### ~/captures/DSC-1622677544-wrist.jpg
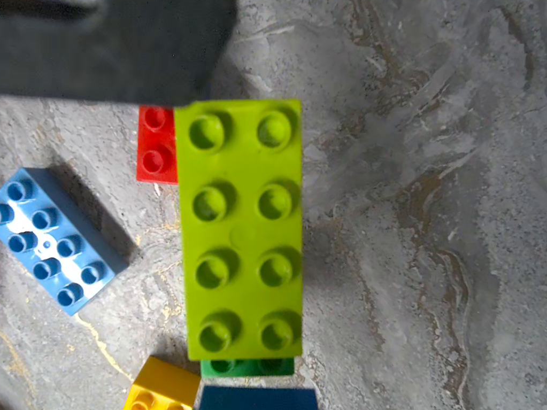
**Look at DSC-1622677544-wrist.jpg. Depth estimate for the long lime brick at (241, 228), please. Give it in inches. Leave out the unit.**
3.7

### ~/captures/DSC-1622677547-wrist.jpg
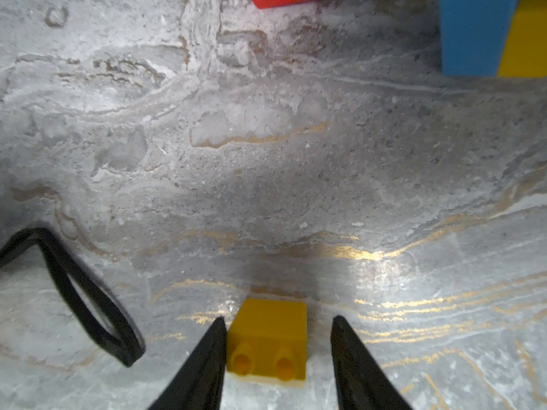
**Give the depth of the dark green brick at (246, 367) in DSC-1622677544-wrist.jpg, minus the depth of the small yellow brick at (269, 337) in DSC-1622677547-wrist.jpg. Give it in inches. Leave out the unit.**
0.8

